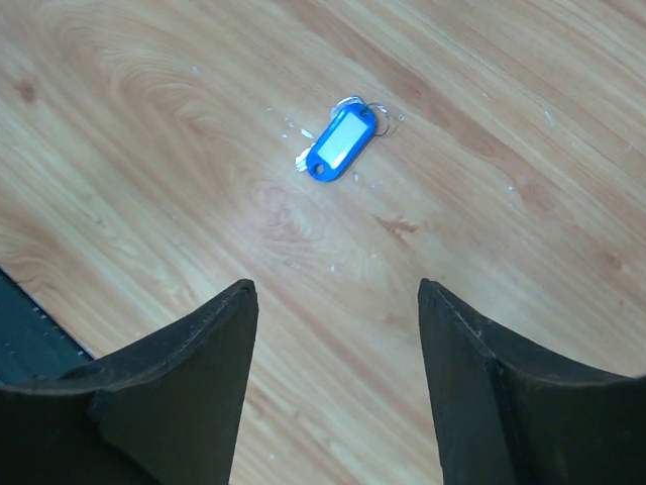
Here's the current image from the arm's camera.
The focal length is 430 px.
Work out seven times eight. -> Fifty-six
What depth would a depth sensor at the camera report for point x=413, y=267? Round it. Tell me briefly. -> The camera is 24 cm from point x=413, y=267.
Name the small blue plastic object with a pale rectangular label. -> It is a key tag.
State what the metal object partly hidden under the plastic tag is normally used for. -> Opening a lock
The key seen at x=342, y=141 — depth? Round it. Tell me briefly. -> Somewhere near 24 cm.
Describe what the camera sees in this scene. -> The view looks down on a light wood-grain surface with small shiny specks scattered on it. A key on a ring with a plastic tag lies on the surface. Two dark gripper fingers reach in from the bottom, and a dark object shows at the lower left edge.
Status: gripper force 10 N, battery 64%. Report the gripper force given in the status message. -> The gripper force is 10 N.
